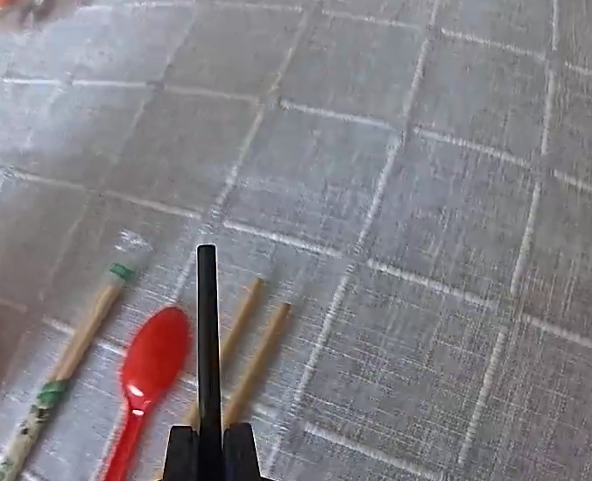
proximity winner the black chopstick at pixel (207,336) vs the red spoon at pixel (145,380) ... The black chopstick
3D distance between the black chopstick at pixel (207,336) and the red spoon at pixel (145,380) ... 98 millimetres
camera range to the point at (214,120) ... 277 millimetres
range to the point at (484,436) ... 191 millimetres
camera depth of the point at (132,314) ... 238 millimetres
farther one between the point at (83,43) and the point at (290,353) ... The point at (83,43)
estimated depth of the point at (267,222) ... 246 millimetres
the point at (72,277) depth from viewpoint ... 251 millimetres
